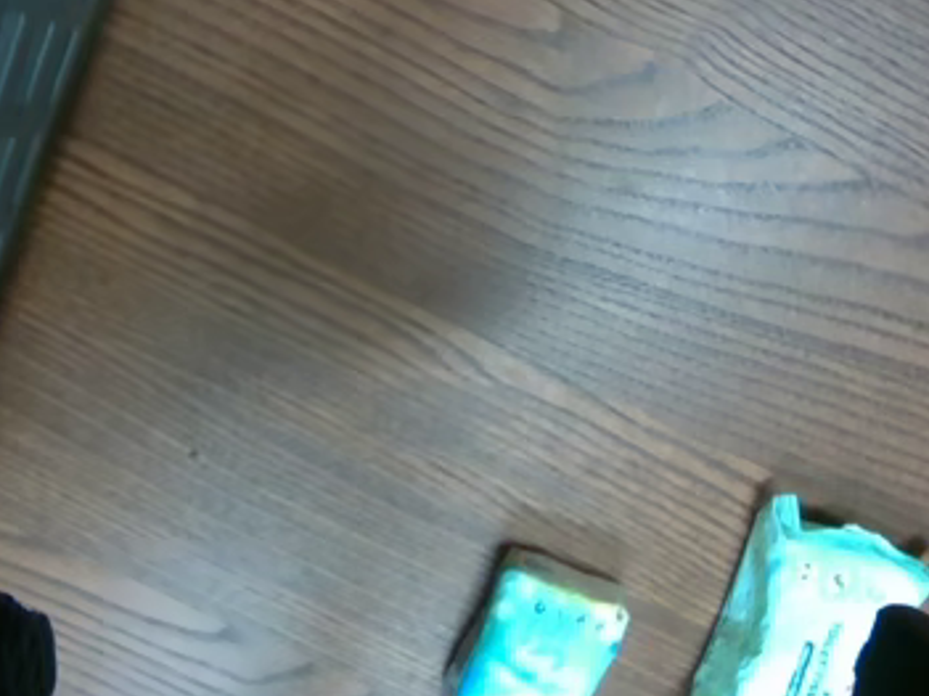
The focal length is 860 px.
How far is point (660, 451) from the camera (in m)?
0.349
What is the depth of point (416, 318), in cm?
33.8
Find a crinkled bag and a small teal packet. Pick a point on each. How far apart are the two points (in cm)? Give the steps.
Crinkled bag: at (821, 575), depth: about 33.5 cm
Small teal packet: at (543, 639), depth: about 33.7 cm
Gap in the image plane: about 11.2 cm
Depth gap = 33.7 - 33.5 = 0.2 cm
Distance = sqrt(gap in the image plane^2 + depth gap^2) = sqrt(11.2^2 + 0.2^2) = 11.2 cm
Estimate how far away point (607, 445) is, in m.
0.349
